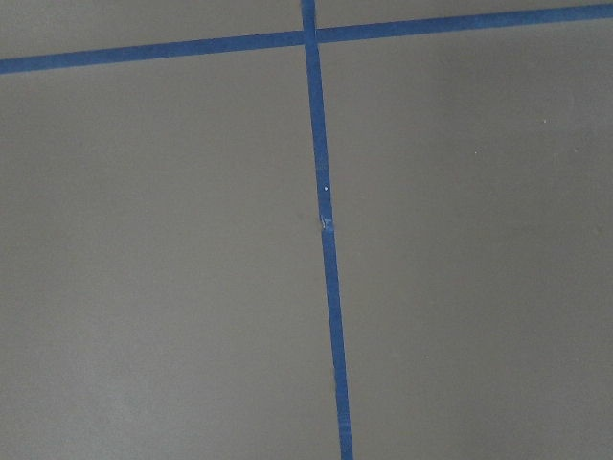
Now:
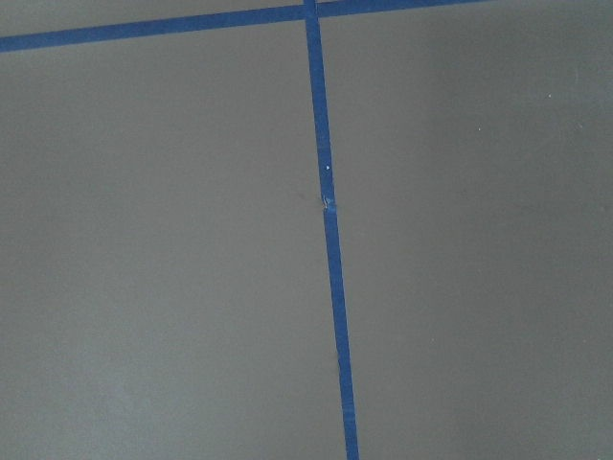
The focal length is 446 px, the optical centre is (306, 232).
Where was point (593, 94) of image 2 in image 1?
[587, 119]
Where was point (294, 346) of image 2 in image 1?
[291, 362]
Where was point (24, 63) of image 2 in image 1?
[29, 84]
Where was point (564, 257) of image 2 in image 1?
[557, 278]
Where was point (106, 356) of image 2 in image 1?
[107, 369]
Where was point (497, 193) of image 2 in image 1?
[492, 215]
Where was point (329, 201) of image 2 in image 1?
[327, 221]
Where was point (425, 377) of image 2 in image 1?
[419, 393]
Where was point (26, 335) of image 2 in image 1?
[28, 348]
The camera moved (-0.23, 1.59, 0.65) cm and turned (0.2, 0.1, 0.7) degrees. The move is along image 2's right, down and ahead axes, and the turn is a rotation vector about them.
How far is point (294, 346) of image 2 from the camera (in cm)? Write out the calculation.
In image 1: (291, 362)
Lens distortion: small
Corrected for the turn = (291, 362) rotated by (-0.2, -0.1, -0.7) degrees = (292, 364)
Shift in y = 364 − 346 = 18 px
Pixels from centre = 364 − 232 = 132 px
Depth = (focal length × move down − pixels from centre × move ahead) / shift = (446 × 1.59 − 132 × 0.65) / 18 = (709.14 − 85.8) / 18 = 623.34 / 18 = 34.6 cm
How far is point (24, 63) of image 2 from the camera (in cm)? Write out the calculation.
In image 1: (29, 84)
Lens distortion: small
Corrected for the turn = (29, 84) rotated by (-0.2, -0.1, -0.7) degrees = (26, 89)
Shift in y = 89 − 63 = 26 px
Pixels from centre = 89 − 232 = -143 px
Depth = (focal length × move down − pixels from centre × move ahead) / shift = (446 × 1.59 − (-143) × 0.65) / 26 = (709.14 − (-92.95)) / 26 = 802.09 / 26 = 30.8 cm
